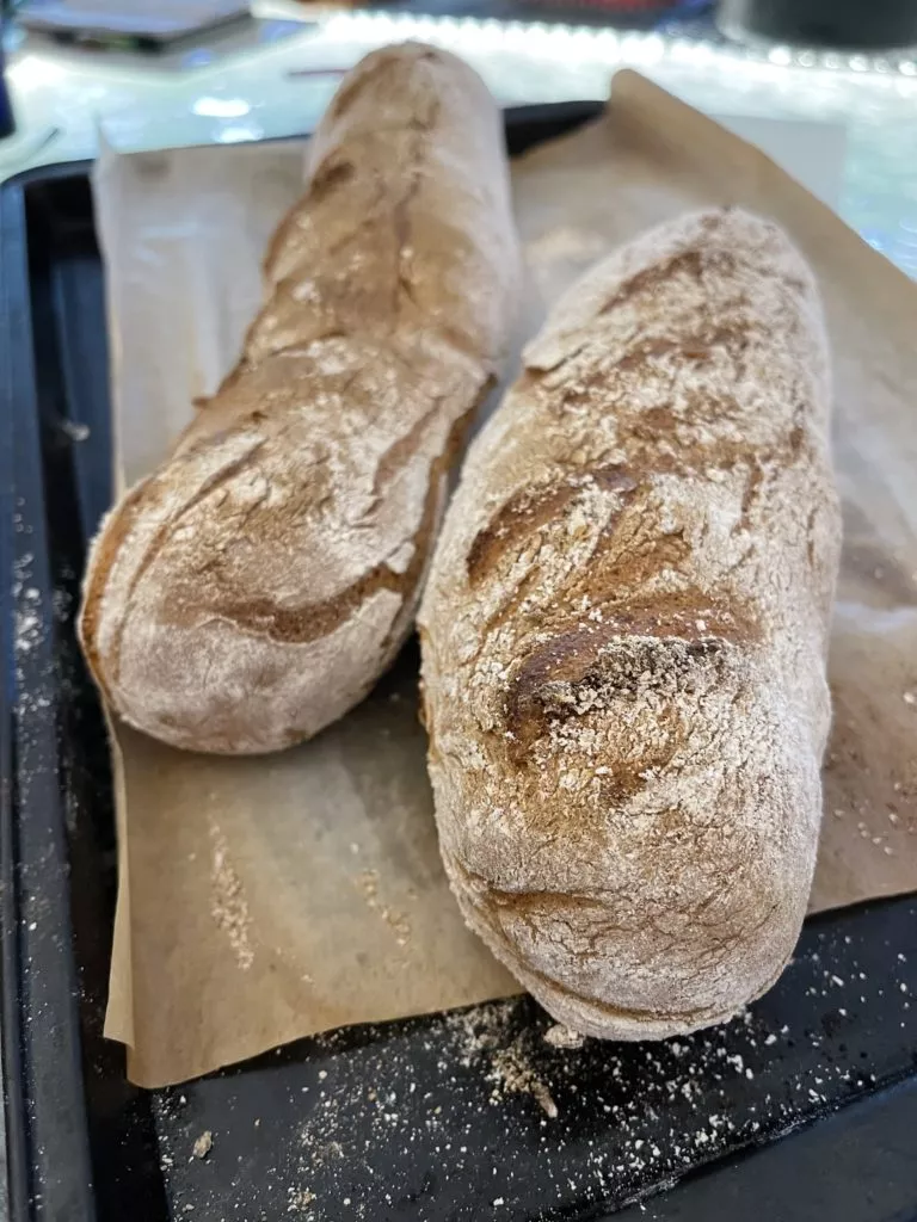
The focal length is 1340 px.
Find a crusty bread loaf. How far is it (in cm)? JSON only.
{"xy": [641, 639], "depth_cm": 34.3}
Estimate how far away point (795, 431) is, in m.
0.413
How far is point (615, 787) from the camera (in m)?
0.326
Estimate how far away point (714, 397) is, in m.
0.410
